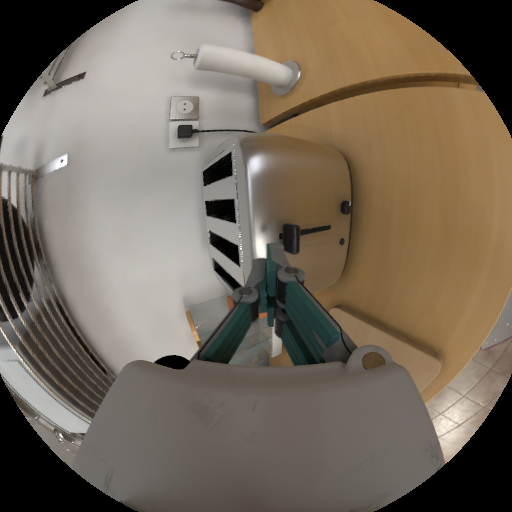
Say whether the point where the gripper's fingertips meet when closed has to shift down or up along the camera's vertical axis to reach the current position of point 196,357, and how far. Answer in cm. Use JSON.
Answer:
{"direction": "down", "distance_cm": 2.3}

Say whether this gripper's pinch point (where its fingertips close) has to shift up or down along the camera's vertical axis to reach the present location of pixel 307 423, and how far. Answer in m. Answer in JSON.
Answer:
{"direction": "down", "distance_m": 0.016}

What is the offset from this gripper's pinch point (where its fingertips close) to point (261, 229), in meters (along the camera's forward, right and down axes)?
(0.061, -0.003, -0.046)

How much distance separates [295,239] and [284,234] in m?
0.016

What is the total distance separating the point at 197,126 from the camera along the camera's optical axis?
350 millimetres

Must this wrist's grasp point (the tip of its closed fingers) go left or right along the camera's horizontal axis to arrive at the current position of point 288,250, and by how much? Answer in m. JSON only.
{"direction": "right", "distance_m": 0.028}

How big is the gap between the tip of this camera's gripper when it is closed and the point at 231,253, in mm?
174

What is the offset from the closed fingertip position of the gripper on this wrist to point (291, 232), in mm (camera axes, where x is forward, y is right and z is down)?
(48, 29, -41)

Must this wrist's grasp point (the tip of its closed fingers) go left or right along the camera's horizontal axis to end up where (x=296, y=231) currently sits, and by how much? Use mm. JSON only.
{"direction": "right", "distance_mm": 34}

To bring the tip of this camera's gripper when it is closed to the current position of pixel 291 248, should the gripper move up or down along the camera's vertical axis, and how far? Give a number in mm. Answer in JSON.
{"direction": "up", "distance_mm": 24}

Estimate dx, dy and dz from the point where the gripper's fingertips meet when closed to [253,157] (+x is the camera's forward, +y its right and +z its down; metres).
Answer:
(0.036, -0.012, -0.124)

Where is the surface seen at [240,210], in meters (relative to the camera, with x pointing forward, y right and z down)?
(0.197, -0.018, -0.054)

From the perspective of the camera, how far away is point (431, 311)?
0.161 m

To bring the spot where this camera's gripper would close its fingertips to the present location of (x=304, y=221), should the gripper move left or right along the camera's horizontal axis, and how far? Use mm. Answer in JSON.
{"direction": "right", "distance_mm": 55}

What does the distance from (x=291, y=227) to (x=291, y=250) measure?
0.084 ft

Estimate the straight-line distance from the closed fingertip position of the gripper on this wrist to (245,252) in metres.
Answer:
0.087

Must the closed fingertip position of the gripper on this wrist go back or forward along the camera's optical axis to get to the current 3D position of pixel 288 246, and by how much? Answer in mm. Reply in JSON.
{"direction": "forward", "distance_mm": 57}

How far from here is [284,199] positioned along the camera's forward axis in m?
0.189

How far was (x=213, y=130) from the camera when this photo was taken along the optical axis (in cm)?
36.3

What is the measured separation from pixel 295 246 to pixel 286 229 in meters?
0.021
